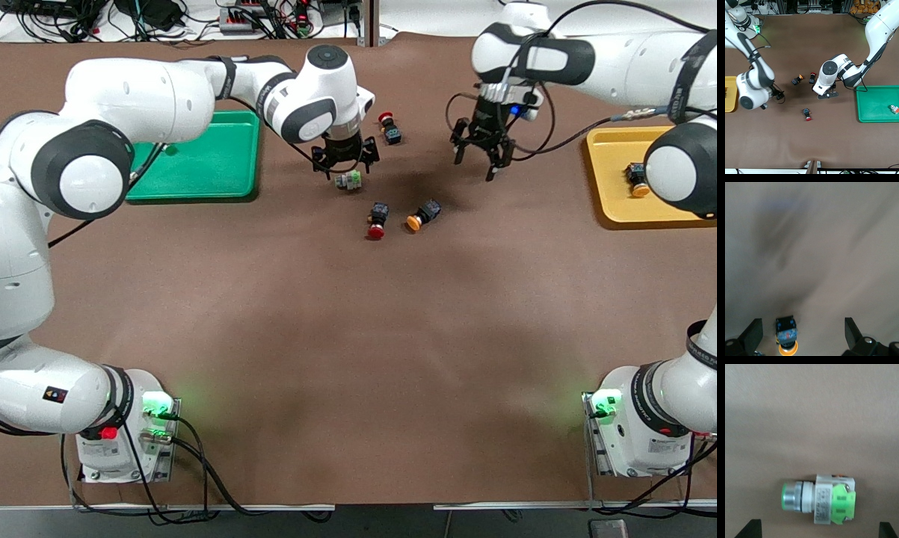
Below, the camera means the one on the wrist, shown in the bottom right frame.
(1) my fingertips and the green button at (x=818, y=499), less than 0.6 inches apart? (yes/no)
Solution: no
